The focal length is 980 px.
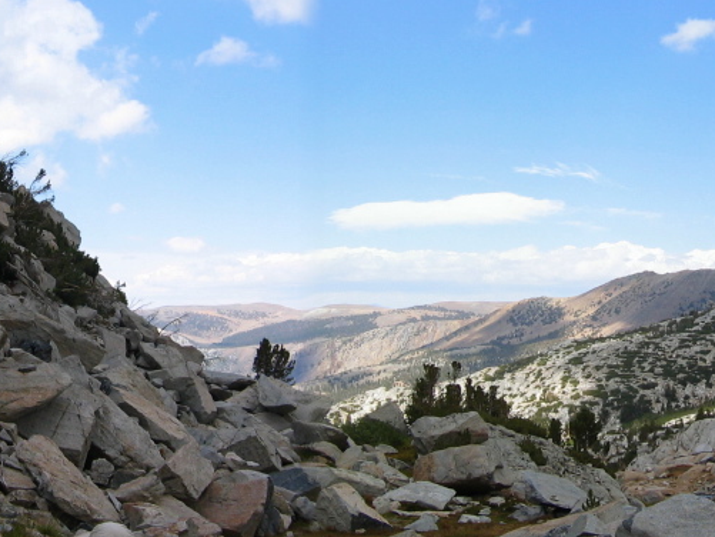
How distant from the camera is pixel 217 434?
57.2 ft

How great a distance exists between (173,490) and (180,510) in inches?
34.6

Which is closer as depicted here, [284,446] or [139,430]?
[139,430]

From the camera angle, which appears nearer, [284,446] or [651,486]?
[284,446]

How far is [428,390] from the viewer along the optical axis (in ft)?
102

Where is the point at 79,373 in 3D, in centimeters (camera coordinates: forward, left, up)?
(1586, 379, -153)

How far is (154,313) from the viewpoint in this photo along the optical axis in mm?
30204

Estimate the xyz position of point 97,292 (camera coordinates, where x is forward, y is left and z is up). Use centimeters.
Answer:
(2455, 549, -53)

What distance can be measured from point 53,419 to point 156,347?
9.19 metres

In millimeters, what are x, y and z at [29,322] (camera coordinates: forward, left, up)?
(16687, 4675, -811)

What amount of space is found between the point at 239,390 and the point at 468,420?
5216mm

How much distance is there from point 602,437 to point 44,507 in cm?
5559

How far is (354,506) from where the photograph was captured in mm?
15628

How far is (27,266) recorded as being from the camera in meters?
21.4

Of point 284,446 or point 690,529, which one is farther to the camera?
point 284,446

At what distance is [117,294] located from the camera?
87.4 feet

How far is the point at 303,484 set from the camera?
52.7 feet

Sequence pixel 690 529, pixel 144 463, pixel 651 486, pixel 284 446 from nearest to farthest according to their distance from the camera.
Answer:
pixel 690 529 → pixel 144 463 → pixel 284 446 → pixel 651 486

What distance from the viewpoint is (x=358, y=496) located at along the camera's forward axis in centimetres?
1645

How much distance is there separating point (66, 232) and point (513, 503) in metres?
16.6

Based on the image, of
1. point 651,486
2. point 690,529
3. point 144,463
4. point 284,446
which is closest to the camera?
point 690,529

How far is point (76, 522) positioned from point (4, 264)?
975cm

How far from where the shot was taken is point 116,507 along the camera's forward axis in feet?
38.2
